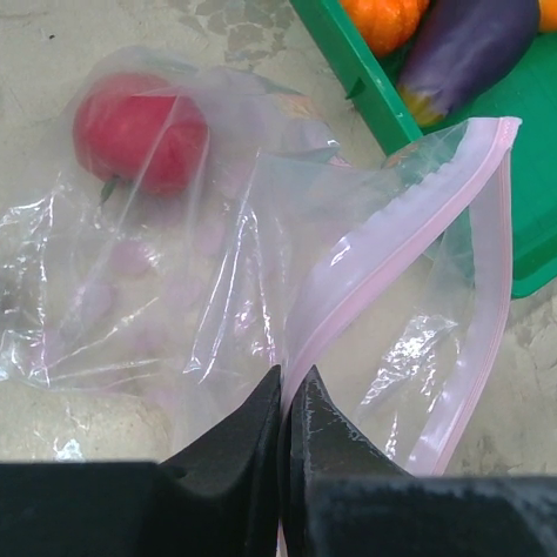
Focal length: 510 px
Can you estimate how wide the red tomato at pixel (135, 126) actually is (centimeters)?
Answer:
7.3 centimeters
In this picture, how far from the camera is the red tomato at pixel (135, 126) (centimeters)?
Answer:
27.9 centimeters
